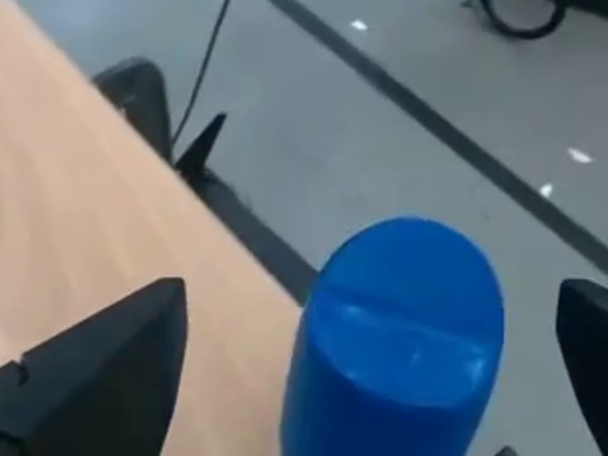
Has the surface at (340, 372) got more than 0.07 meters of space between it and the camera? Answer in JSON. Answer: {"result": true}
Give an estimate of the distance between the blue-topped bottle at (394, 352) and the surface at (297, 65). [metres] Round it. Answer in JSON. Answer: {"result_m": 1.7}
the depth at the surface at (297, 65)? [metres] Round it. Answer in JSON. Answer: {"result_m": 1.7}
whats closer to the camera the surface at (502, 111) or the blue-topped bottle at (394, 352)
Answer in JSON. Answer: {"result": "blue-topped bottle at (394, 352)"}
What depth would a depth sensor at the camera report for the surface at (330, 232)? [metres] Round it. Answer in JSON. Answer: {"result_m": 1.4}
How far off is the surface at (522, 274) from whoever took this picture? [metres] Round it. Answer in JSON. Answer: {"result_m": 1.4}
